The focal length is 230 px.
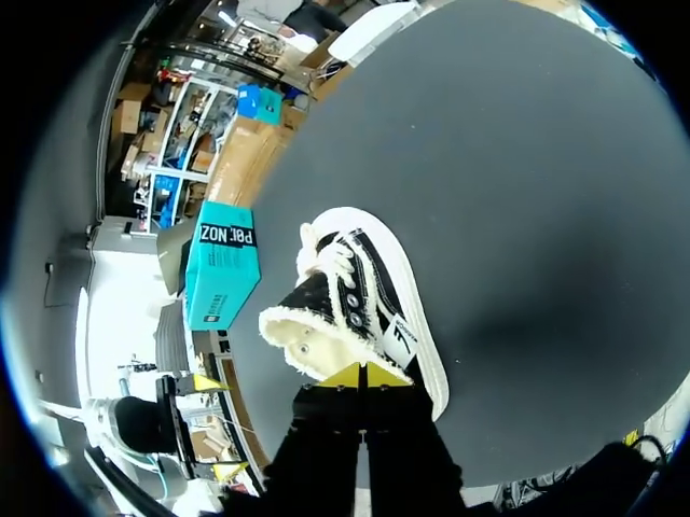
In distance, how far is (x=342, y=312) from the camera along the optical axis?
0.506ft

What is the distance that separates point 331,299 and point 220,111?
9.123ft

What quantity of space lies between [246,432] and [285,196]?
128.2cm

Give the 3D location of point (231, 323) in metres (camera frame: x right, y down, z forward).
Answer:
(-0.410, 0.157, 0.630)

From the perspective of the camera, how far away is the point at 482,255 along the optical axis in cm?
18.0

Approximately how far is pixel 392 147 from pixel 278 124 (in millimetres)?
1181

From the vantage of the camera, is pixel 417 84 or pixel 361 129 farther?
pixel 361 129

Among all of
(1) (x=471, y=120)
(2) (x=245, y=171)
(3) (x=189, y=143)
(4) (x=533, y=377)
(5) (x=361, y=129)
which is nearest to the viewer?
(4) (x=533, y=377)

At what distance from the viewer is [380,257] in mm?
215

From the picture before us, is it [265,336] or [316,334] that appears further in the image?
[316,334]

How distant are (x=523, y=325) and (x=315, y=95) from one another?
6.172ft

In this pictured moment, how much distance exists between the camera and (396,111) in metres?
0.253

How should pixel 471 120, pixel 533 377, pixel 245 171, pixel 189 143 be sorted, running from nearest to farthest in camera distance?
1. pixel 533 377
2. pixel 471 120
3. pixel 245 171
4. pixel 189 143

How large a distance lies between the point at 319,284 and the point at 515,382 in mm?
190

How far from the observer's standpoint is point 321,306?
15.4 cm

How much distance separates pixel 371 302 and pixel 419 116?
235 mm

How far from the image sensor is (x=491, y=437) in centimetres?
14.7

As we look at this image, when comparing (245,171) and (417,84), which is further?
(245,171)

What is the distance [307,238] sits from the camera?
221 millimetres

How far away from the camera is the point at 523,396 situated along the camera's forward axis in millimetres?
137

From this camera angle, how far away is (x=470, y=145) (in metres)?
0.187

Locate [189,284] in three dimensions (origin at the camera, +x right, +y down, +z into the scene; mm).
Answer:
(-568, 34, 601)

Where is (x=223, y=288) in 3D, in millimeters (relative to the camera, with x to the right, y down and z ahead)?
(-308, 31, 449)
